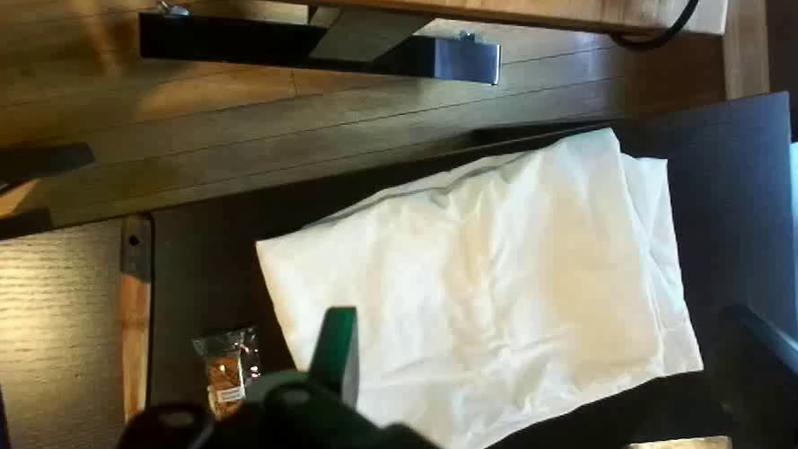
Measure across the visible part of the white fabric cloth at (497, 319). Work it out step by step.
Real size: about 24.5 cm
Edge pixels: (448, 172), (533, 424)
Size in the image = sqrt((533 - 448)^2 + (424 - 172)^2) = 266 px
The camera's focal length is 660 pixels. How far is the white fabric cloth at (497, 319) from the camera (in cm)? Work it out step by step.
Distance from the camera = focal length * real size / size in the image = 660 * 24.5 / 266 = 60.8 cm
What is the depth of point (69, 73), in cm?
123.5
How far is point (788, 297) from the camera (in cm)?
69.3
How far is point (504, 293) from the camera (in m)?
0.599
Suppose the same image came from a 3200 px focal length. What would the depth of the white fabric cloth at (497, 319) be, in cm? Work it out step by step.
Distance from the camera = focal length * real size / size in the image = 3200 * 24.5 / 266 = 294.7 cm
